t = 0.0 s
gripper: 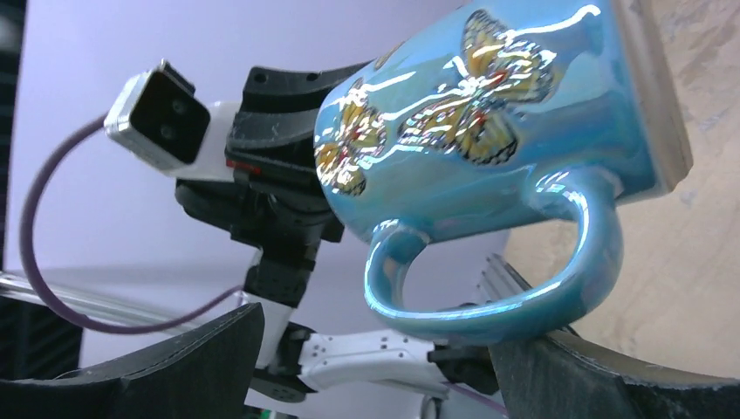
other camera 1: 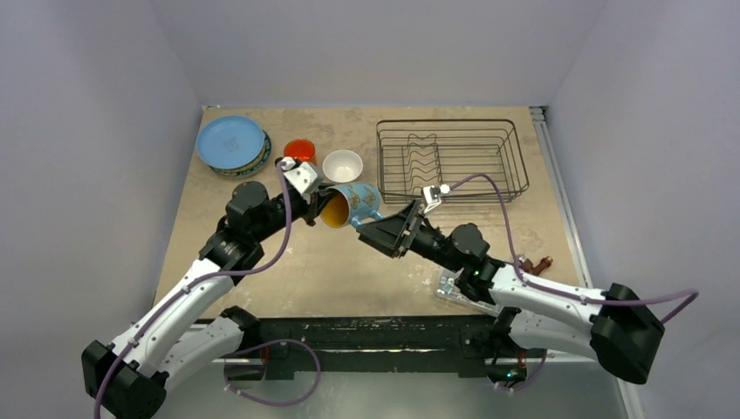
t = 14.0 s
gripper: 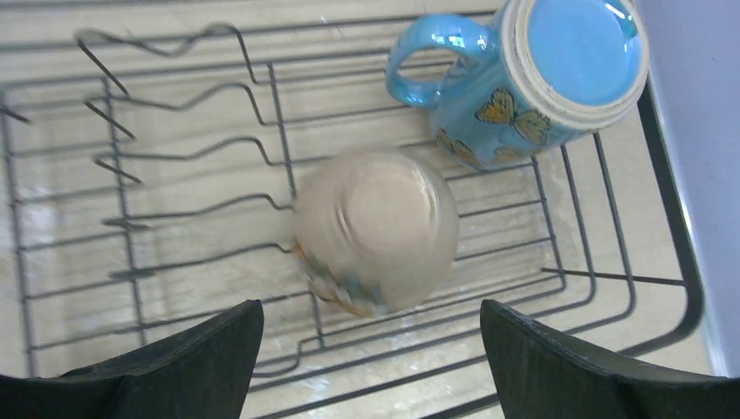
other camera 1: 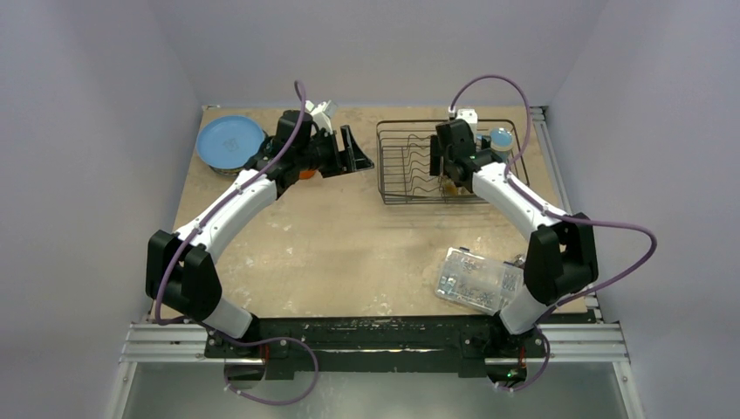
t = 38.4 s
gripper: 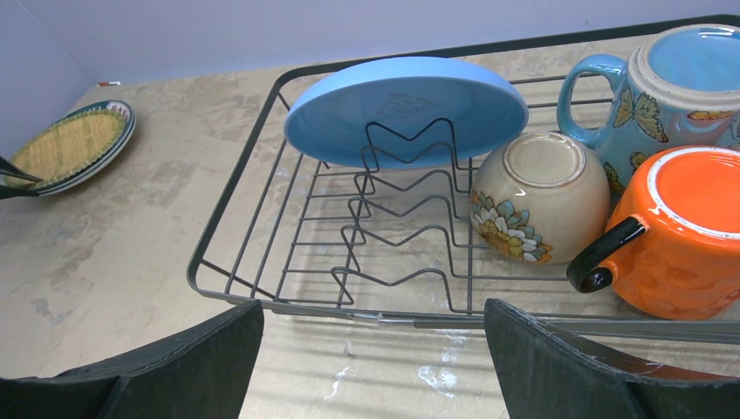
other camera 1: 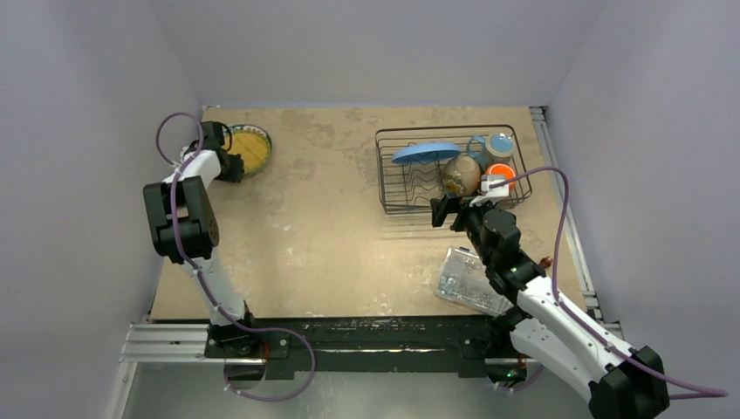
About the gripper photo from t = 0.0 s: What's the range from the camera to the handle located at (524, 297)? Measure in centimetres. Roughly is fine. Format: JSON {"answer_cm": 9}
